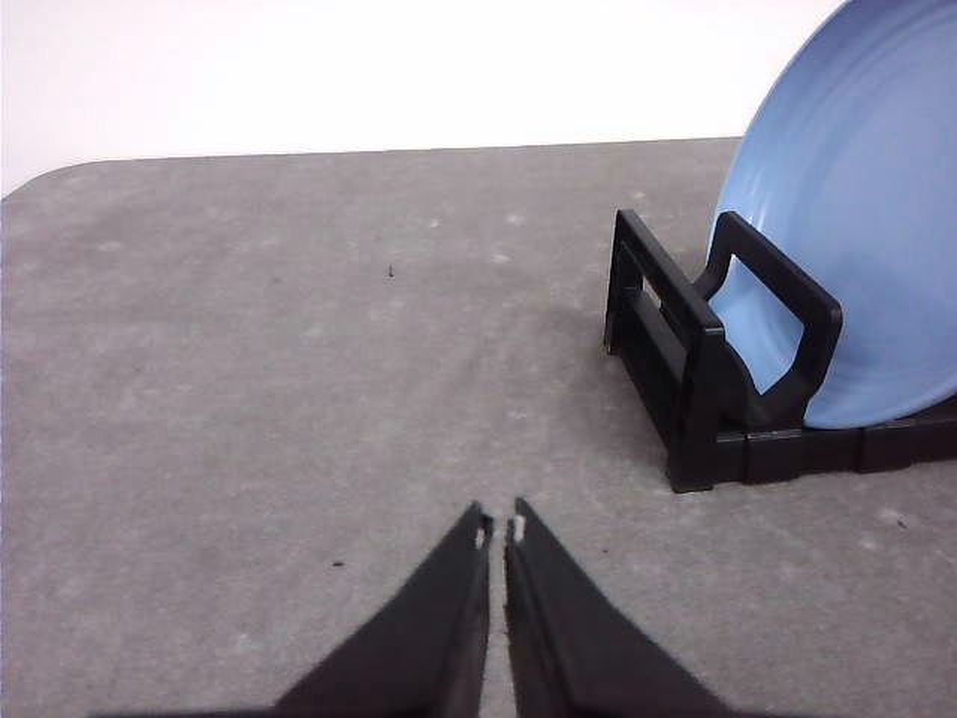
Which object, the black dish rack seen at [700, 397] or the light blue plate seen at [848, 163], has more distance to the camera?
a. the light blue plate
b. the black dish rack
a. the light blue plate
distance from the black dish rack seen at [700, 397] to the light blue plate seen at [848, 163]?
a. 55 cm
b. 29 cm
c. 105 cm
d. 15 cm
d. 15 cm
